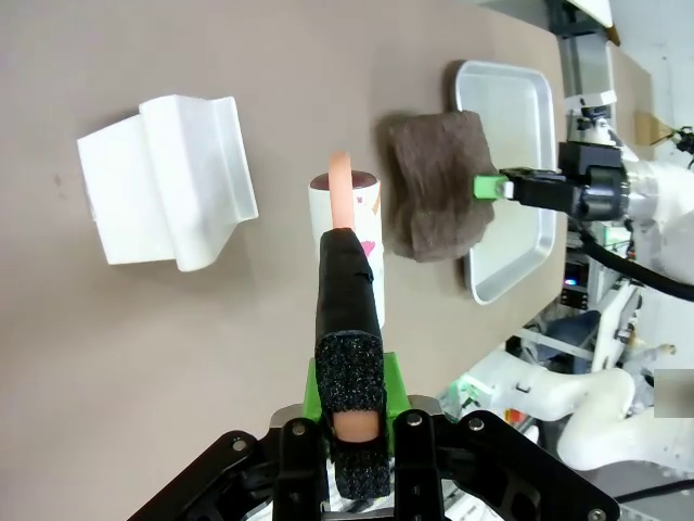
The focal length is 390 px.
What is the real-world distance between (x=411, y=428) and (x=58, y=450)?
350 millimetres

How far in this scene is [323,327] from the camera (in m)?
0.115

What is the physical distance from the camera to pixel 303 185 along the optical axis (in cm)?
37.6

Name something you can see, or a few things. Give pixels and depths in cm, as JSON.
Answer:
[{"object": "stand", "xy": [168, 179], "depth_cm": 21.0}, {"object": "roller", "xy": [347, 212], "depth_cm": 19.8}]

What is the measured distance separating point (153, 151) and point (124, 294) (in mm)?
143

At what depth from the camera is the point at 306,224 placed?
1.276 ft

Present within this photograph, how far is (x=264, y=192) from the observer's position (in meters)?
0.352

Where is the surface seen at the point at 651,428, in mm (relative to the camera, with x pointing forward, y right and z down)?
(586, 593, 294)

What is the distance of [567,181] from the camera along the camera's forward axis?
337 mm

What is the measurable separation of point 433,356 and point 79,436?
485 mm

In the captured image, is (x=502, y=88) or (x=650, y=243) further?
(x=502, y=88)

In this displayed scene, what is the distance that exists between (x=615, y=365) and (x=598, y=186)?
241.1 centimetres

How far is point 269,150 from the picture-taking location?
0.345 meters

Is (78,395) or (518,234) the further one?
(518,234)

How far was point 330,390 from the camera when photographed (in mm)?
111

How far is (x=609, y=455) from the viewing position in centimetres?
59.2

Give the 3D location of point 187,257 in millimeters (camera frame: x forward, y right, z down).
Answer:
(231, -105, -15)

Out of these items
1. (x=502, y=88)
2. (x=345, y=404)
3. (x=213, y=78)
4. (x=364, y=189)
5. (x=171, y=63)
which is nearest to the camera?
(x=345, y=404)
